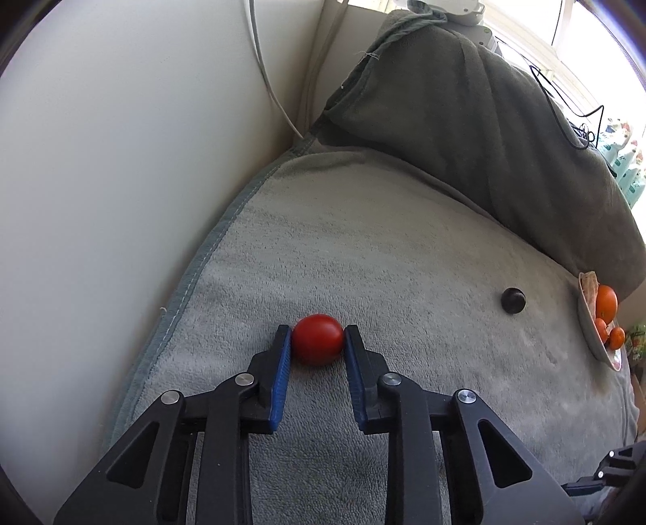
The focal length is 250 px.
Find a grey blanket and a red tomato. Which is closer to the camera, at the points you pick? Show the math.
Grey blanket: pixel (404, 250), depth ≈ 18.3 cm
Red tomato: pixel (317, 339), depth ≈ 10.7 cm
Comparison: 10.7 < 18.3
Closer to the camera: red tomato
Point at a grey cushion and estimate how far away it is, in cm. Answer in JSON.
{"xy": [464, 121], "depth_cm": 20.3}
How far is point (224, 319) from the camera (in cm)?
11.9
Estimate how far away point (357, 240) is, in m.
0.178
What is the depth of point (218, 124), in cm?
11.9
